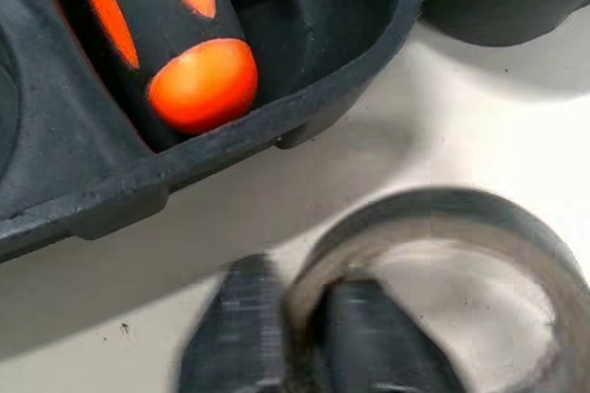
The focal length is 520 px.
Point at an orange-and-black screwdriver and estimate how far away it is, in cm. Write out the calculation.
Position in the image: (162, 7)
Opposite edges: (113, 51), (231, 4)
Size in pixels = √((231 - 113)² + (51 - 4)²) = 127 px
Real size ≈ 2.5 cm
Depth = focal length · real size / size in pixels = 520 · 2.5 / 127 = 10.2 cm
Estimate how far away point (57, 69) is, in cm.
9.3
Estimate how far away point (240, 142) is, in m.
0.087
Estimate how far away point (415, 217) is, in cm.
9.2
